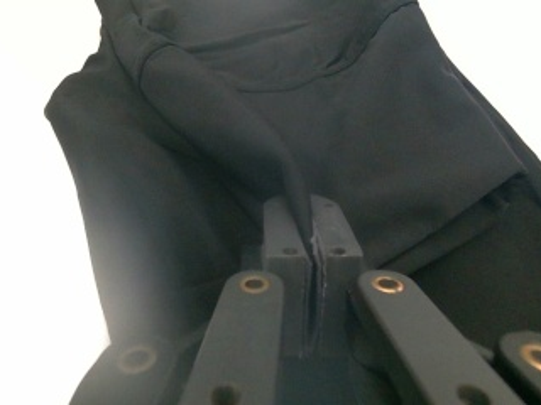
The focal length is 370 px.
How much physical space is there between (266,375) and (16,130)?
0.646ft

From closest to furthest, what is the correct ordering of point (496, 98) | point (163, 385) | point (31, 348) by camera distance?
point (163, 385) < point (31, 348) < point (496, 98)

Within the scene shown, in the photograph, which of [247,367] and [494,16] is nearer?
[247,367]

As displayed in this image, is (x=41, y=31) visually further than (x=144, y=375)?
Yes

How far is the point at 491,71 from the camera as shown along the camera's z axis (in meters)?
0.210

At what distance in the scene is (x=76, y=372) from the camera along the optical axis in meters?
0.128

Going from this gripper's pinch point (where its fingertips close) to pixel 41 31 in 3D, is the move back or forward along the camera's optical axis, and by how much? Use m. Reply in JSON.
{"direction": "forward", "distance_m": 0.115}

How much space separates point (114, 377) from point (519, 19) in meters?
0.294

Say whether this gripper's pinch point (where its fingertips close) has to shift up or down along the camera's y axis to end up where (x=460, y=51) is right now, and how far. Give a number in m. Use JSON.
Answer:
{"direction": "up", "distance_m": 0.098}

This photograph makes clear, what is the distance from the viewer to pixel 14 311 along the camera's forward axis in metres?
0.139

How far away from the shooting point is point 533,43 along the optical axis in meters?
0.223

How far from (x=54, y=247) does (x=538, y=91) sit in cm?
25.5

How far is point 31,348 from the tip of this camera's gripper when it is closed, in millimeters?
107

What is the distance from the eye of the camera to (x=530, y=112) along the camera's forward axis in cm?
19.4

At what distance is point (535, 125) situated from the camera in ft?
0.621

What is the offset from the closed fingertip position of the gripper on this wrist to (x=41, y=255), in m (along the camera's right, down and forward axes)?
(-0.103, 0.014, 0.038)

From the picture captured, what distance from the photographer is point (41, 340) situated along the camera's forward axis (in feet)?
0.437

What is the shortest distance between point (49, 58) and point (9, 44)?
32mm

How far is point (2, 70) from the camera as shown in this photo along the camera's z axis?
20.9cm

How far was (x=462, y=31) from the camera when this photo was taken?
0.750 ft

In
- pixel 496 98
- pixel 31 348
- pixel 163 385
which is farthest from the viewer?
pixel 496 98

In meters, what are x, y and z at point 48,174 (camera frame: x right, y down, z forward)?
(-0.106, -0.013, 0.172)

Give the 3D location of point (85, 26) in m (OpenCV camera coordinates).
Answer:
(-0.118, -0.112, 0.230)

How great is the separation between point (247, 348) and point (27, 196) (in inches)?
6.12

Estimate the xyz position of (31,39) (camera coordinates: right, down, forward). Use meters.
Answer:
(-0.148, -0.101, 0.223)

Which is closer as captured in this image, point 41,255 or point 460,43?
point 41,255

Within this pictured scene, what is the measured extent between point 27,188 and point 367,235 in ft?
0.506
